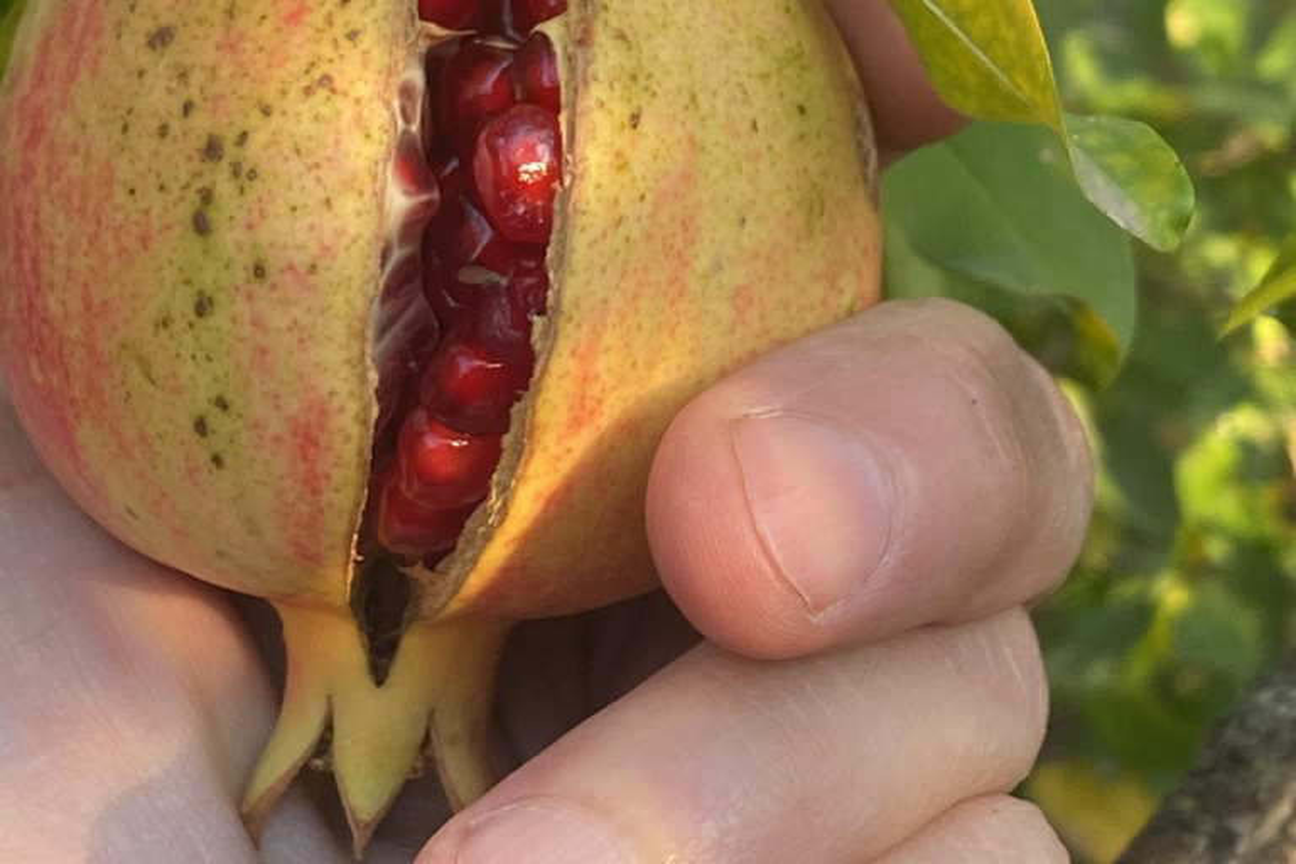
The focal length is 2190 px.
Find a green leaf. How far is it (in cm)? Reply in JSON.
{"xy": [1015, 225], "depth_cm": 17.9}
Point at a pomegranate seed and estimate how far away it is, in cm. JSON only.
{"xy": [520, 172], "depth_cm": 13.1}
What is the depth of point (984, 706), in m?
0.16
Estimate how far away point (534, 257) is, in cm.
13.4
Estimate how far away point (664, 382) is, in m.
0.13
